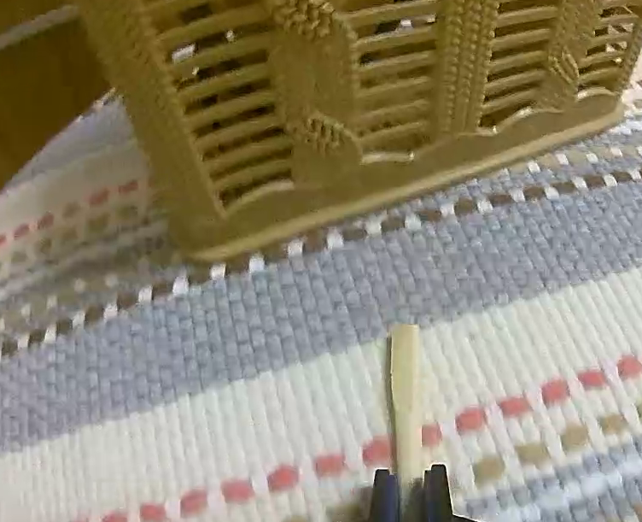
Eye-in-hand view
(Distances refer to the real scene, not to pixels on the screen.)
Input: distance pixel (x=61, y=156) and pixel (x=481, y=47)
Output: approx. 18.5 cm
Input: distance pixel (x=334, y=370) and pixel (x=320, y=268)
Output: approx. 3.5 cm
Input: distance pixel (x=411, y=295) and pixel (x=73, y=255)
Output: approx. 12.6 cm
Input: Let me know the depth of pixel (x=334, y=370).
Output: approx. 14.6 cm
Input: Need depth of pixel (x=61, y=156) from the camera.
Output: approx. 22.2 cm
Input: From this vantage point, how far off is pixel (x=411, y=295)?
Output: approx. 15.6 cm
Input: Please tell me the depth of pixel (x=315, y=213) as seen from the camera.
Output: approx. 17.2 cm
